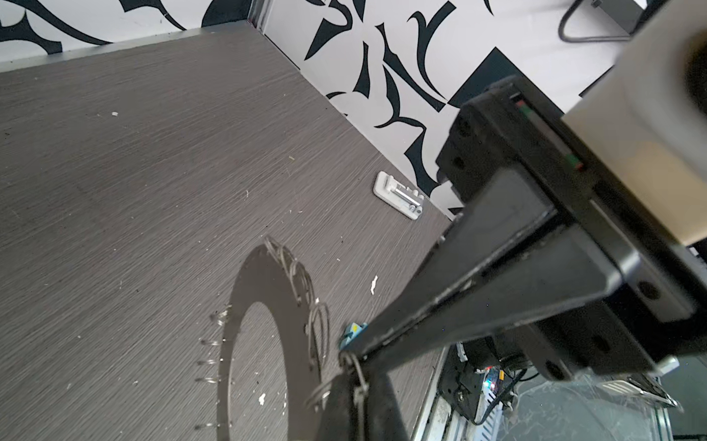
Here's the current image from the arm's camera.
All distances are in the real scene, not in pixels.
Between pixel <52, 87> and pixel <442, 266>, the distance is 59.7 centimeters.
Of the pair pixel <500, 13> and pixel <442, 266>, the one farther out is pixel <500, 13>.
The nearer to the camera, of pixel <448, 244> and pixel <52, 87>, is pixel <448, 244>.
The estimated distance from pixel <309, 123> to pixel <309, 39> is 23.3 centimeters.
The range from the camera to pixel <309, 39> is 78.4 centimeters.
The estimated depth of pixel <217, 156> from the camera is 53.8 centimeters.
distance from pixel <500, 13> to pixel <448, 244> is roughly 63.5 centimeters
